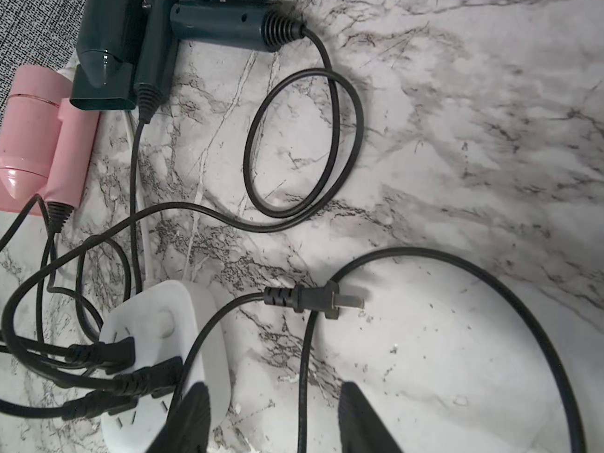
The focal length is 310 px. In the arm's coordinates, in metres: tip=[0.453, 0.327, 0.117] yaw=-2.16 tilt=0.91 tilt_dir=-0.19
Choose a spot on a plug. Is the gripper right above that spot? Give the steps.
Plug: pixel (322, 299)
Going straight down, the gripper lands at: (355, 379)
Gap right in the image ≈ -0.010 m
Gap up in the image ≈ 0.040 m
Image right, in the arm's axes = (cos(yaw), sin(yaw)) = (cos(-2.16), sin(-2.16)) = (-0.556, -0.831)
Image up, in the arm's axes = (-sin(yaw), cos(yaw)) = (0.831, -0.556)
Move = gap right × image right + gap up × image up = -0.010 × (-0.556, -0.831) + 0.040 × (0.831, -0.556) = (0.039, -0.014) m
Goal = tip + move = (0.453, 0.327) + (0.039, -0.014) = (0.492, 0.313) m
Length of the move = √(0.039² + (-0.014)²) = 0.041 m
Lined up (within 0.02 m)? 0.041 ≥ 0.02, so no
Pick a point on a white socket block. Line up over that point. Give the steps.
White socket block: pixel (164, 317)
Going straight down, the gripper lands at: (355, 379)
Gap right in the image ≈ -0.120 m
Gap up in the image ≈ 0.033 m
Image right, in the arm's axes = (cos(yaw), sin(yaw)) = (cos(-2.16), sin(-2.16)) = (-0.556, -0.831)
Image up, in the arm's axes = (-sin(yaw), cos(yaw)) = (0.831, -0.556)
Move = gap right × image right + gap up × image up = -0.120 × (-0.556, -0.831) + 0.033 × (0.831, -0.556) = (0.094, 0.081) m
Goal = tip + move = (0.453, 0.327) + (0.094, 0.081) = (0.547, 0.408) m
Length of the move = √(0.094² + 0.081²) = 0.124 m
Lined up already (within 0.02 m)? 0.124 ≥ 0.02, so no
